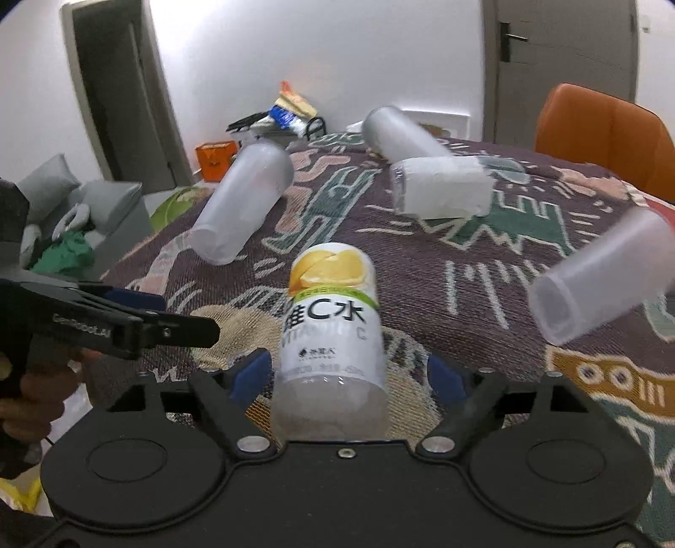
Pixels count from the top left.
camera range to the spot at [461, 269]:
0.271 m
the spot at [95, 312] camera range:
0.106 m
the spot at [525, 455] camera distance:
0.048 m
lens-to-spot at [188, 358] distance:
0.227 m
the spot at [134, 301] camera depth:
0.222 m
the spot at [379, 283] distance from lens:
0.271 m
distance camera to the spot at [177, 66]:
1.950 m
